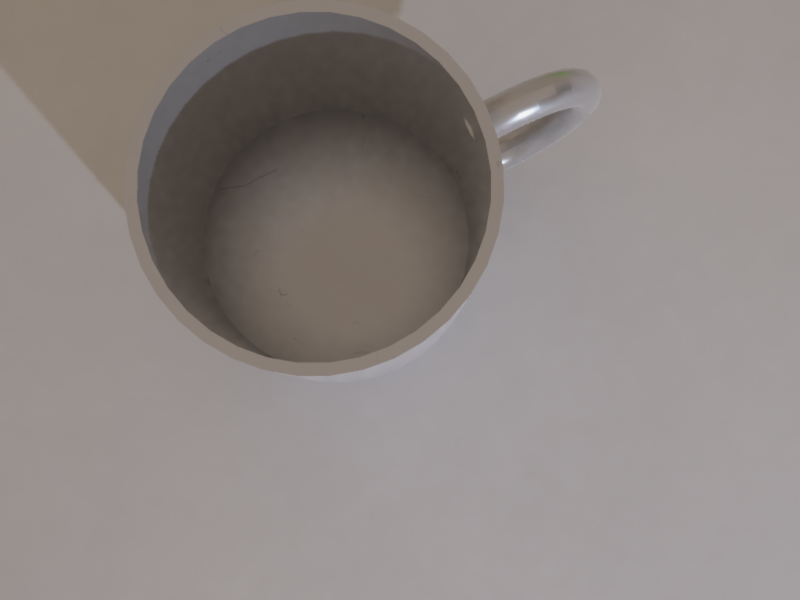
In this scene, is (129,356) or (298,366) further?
(129,356)

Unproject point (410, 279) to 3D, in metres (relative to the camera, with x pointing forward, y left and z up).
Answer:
(0.437, -0.003, 0.006)

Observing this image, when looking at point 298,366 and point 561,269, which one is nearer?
point 298,366

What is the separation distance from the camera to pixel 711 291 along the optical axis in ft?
1.445

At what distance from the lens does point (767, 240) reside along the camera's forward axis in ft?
1.449

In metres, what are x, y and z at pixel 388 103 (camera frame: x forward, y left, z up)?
(0.416, 0.003, 0.058)

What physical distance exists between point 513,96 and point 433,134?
0.239ft

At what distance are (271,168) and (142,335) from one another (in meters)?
0.066

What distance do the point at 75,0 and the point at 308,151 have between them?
0.292 feet

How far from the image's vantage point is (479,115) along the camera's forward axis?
32.9 centimetres

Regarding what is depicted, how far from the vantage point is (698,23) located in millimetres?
447

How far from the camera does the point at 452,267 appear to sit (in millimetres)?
437

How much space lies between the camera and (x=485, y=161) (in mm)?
337

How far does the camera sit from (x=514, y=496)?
1.431 feet

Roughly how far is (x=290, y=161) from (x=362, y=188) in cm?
2.4

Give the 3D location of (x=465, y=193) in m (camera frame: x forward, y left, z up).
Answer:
(0.420, -0.019, 0.032)

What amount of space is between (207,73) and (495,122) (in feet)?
0.235

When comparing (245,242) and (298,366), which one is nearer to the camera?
(298,366)

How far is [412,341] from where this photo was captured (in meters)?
0.325

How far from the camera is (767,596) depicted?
1.423ft

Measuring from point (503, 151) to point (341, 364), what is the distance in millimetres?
113
